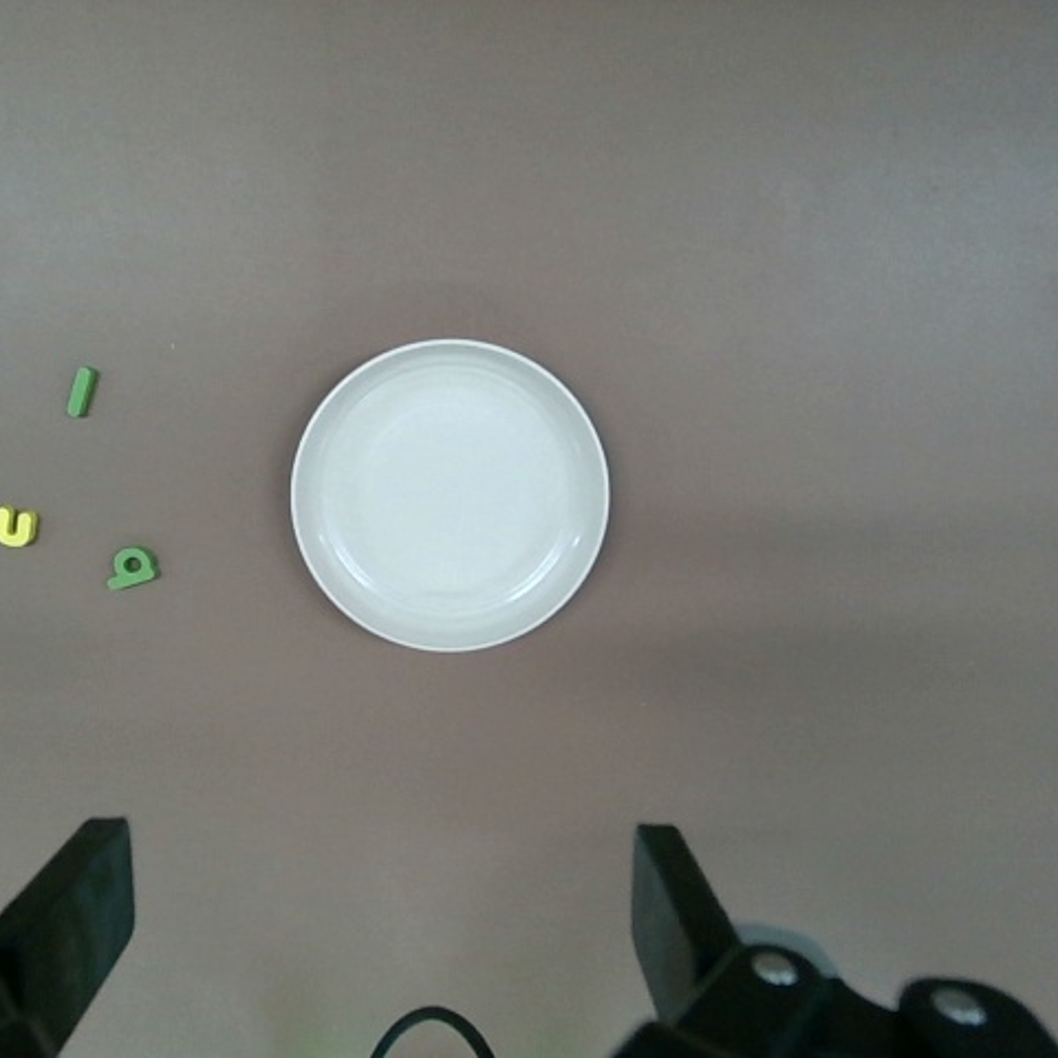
<question>Across, is the beige plate at pixel x=450, y=494 bigger than 9 cm? Reply YES or NO.</question>
<answer>YES.</answer>
<question>What's the camera's distance to the beige plate at pixel x=450, y=494 in centimeters?</question>
<answer>55.2</answer>
